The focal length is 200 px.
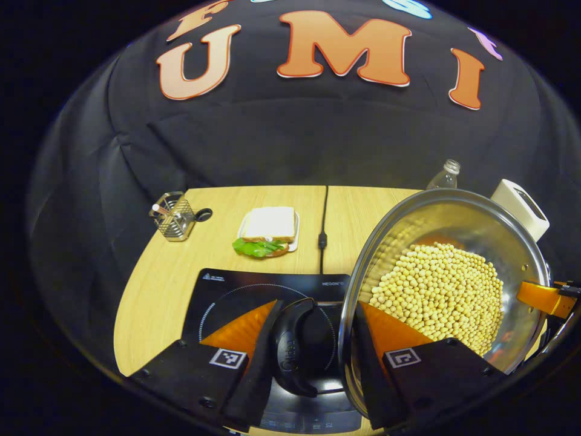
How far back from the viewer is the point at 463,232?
16.2 cm

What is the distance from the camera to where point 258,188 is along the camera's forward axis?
59.5 centimetres

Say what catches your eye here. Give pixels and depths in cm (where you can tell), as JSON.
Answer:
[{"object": "cable", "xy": [323, 224]}, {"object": "beans", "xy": [438, 293], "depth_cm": 13.3}, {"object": "cooktop", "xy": [235, 297], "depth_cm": 25.9}, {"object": "wire holder", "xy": [172, 216]}, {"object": "table", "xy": [169, 278], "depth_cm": 33.0}]

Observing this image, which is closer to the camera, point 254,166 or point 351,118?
point 351,118

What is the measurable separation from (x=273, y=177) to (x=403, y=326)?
57.7 cm

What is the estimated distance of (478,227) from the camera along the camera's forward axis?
0.150 meters

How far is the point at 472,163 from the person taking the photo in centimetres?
42.4

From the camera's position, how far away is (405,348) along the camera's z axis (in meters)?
0.056

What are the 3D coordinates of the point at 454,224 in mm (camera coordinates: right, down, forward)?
(190, 8, 163)

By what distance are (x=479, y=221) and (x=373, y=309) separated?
7.37 inches

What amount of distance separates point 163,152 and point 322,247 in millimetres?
641

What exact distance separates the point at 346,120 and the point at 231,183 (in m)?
0.432

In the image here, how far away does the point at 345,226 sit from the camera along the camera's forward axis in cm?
43.0

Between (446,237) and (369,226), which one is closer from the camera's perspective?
(446,237)

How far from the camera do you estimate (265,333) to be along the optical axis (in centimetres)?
9.2

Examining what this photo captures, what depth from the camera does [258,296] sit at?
0.260m

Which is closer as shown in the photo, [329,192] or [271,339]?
[271,339]

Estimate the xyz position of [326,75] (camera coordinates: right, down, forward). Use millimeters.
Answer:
(73, -396, 341)
